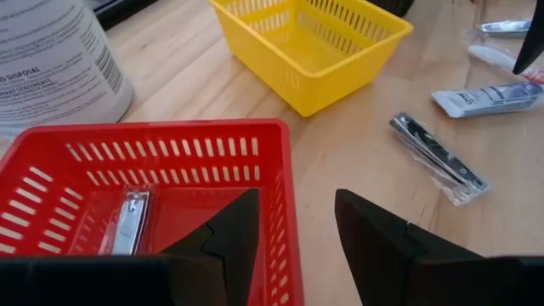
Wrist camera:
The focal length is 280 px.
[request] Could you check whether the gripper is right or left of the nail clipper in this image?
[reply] right
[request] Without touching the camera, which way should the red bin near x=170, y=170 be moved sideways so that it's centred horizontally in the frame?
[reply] right
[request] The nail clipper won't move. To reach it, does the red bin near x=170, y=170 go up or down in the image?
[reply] down
